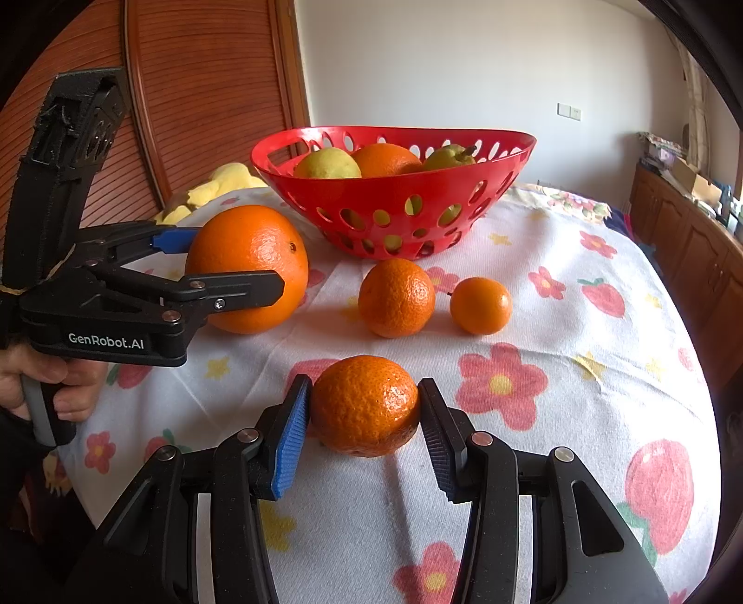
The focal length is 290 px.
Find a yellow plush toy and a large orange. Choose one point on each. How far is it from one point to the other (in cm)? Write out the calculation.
Yellow plush toy: pixel (231, 177), depth ≈ 64.7 cm
Large orange: pixel (365, 411), depth ≈ 9.5 cm
Offset in the image plane ≈ 51.9 cm
Depth offset = 64.7 − 9.5 = 55.2 cm
Distance = √(offset in the image plane² + depth offset²) = √(51.9² + 55.2²) = 75.8 cm
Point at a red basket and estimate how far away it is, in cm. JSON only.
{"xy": [365, 217], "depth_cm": 16.9}
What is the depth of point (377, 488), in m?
0.107
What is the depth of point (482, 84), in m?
1.311
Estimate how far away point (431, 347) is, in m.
0.163
